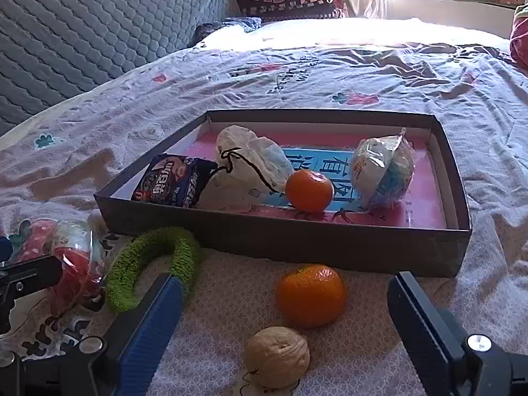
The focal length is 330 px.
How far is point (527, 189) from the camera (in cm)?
25.1
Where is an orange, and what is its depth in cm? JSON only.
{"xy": [310, 294], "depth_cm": 17.0}
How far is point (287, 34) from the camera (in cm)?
102.9
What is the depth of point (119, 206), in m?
0.252
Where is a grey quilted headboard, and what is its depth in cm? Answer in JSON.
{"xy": [53, 21], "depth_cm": 64.1}
